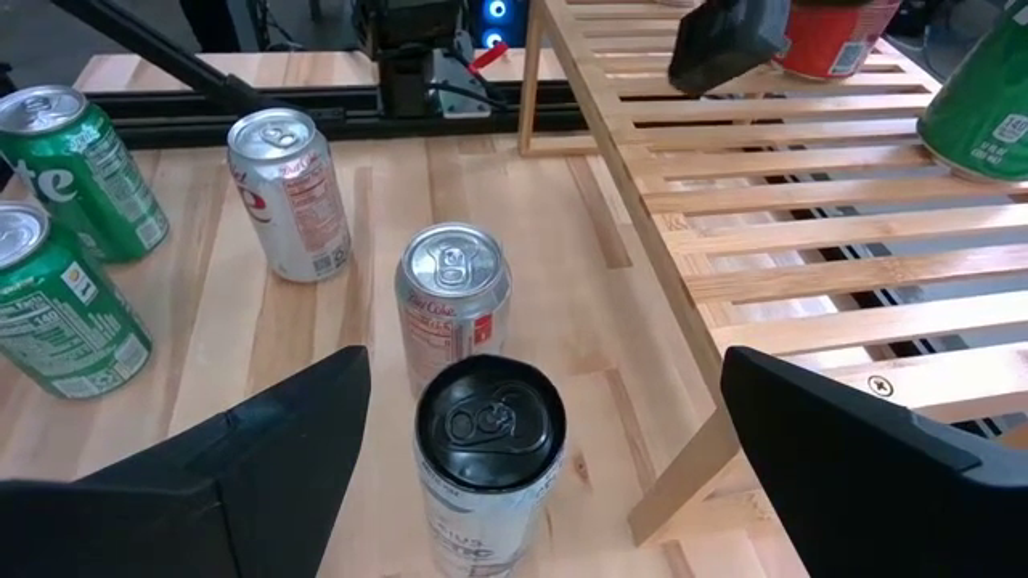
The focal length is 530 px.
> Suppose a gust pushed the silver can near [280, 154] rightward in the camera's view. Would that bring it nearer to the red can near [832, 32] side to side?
yes
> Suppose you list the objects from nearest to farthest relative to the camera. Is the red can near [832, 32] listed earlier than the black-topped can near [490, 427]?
no
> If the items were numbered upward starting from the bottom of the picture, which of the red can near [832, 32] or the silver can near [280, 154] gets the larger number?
the red can
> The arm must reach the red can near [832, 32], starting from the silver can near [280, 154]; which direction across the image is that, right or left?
right
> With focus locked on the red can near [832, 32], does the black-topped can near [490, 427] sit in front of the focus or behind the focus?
in front of the focus
